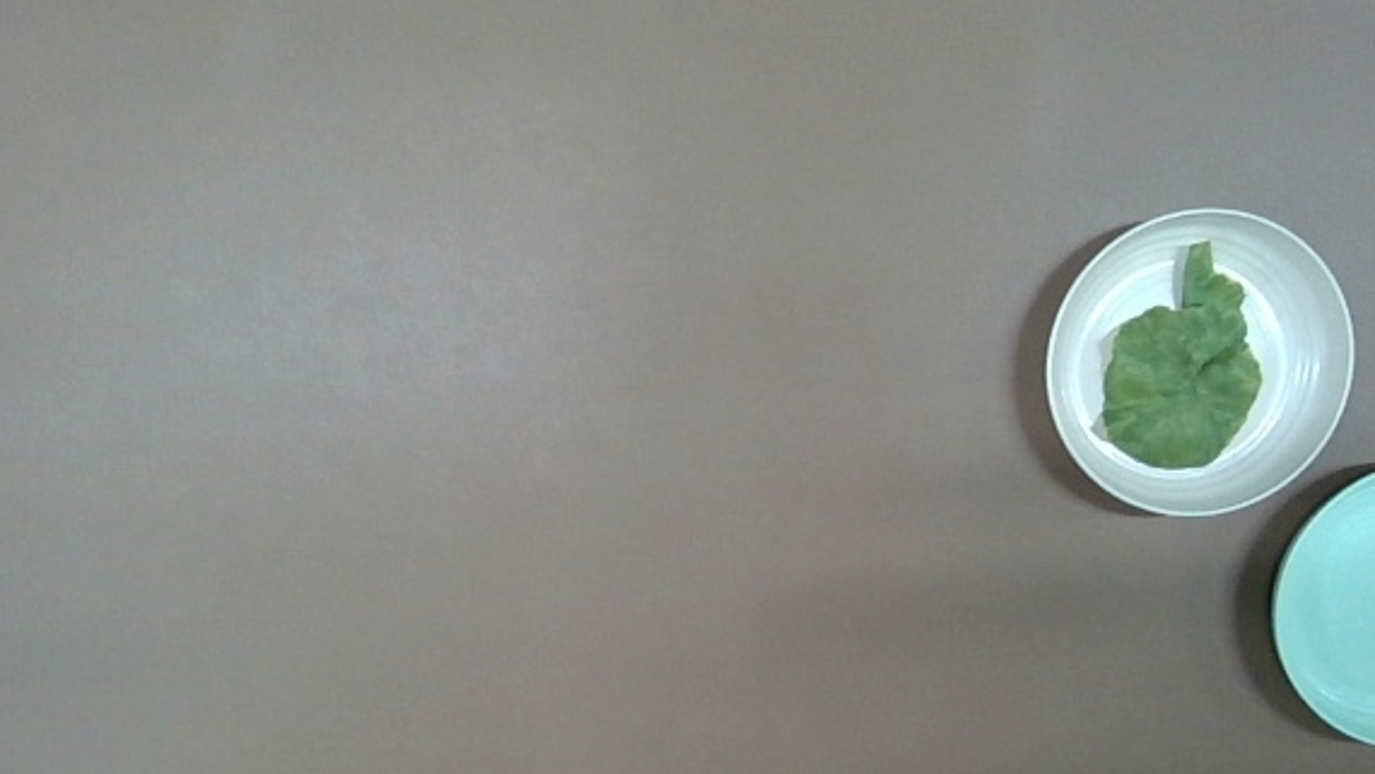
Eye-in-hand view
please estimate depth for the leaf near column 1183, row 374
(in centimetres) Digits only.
60.9

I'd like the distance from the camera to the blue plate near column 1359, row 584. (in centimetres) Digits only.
62.9

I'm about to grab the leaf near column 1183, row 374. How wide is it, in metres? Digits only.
0.115

